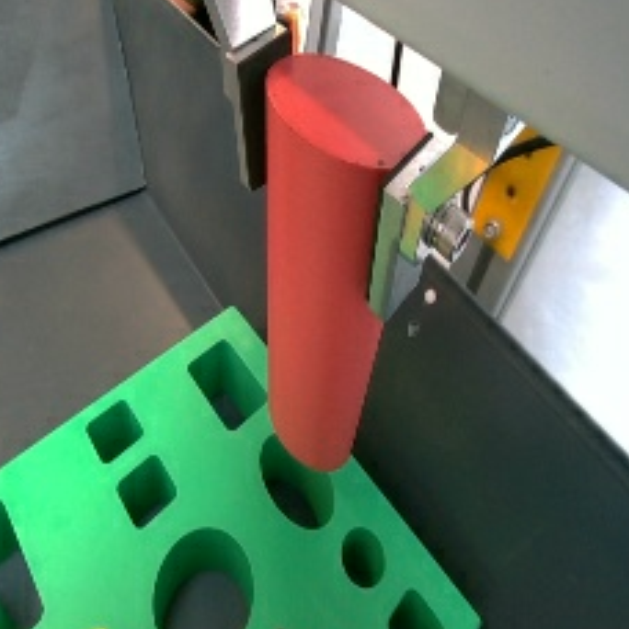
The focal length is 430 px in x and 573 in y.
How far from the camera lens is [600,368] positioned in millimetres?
297

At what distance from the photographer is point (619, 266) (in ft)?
0.893

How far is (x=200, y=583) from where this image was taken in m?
0.276

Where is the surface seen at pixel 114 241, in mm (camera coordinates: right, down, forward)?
(-200, -55, 422)

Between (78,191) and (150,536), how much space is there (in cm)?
30.4

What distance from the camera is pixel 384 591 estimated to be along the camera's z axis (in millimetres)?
246

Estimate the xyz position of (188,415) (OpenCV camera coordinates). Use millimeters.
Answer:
(-83, 50, 283)

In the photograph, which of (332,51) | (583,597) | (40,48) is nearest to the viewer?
(583,597)

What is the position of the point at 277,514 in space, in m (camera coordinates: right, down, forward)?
(-0.022, 0.090, 0.259)

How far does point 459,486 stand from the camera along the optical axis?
0.869ft

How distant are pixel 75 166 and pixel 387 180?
41.5 centimetres

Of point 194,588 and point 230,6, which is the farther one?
point 194,588

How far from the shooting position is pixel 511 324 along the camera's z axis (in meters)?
0.330

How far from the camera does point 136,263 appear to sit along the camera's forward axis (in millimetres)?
412

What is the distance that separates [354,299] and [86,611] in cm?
18.7

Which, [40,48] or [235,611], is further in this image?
[40,48]

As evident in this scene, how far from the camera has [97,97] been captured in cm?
44.3

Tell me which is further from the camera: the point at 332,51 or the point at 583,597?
the point at 332,51

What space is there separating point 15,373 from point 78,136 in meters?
0.199

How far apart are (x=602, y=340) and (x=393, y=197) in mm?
252

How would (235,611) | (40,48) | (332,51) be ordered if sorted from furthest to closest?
(40,48) → (332,51) → (235,611)

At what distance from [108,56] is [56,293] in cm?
20.8

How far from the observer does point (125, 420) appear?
291mm
